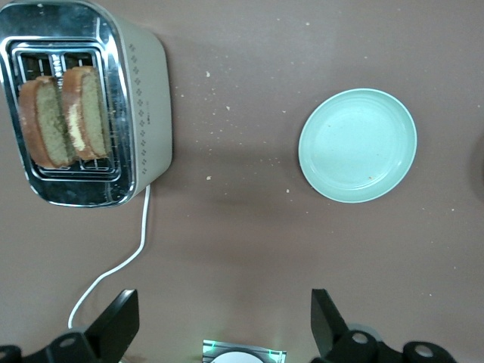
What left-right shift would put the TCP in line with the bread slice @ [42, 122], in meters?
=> Left by 0.212 m
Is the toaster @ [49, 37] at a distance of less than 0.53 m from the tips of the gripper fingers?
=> Yes
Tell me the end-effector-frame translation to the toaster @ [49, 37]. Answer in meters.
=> Left by 0.209 m, up by 0.213 m, forward by 0.180 m
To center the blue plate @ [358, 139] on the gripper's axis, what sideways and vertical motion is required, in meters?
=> Right by 0.210 m, up by 0.111 m
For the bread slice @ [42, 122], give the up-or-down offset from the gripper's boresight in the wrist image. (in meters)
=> Up by 0.116 m
